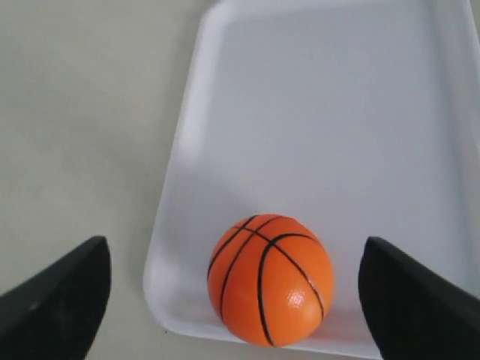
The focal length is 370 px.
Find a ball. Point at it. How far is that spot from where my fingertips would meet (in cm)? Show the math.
Where the fingertips would meet: at (237, 263), depth ~ 12.0 cm
Ball: at (270, 280), depth ~ 14.5 cm
Forward = object depth - fingertip depth = 14.5 - 12.0 = 2.5 cm
Right of the fingertips ~ 1.3 cm
Down from the fingertips ~ 1.3 cm
Distance = sqrt(forward**2 + right**2 + down**2) = sqrt(2.5**2 + 1.3**2 + 1.3**2) = 3.1 cm
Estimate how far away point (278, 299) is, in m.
0.143
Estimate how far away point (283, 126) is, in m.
0.256
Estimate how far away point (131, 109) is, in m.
0.299
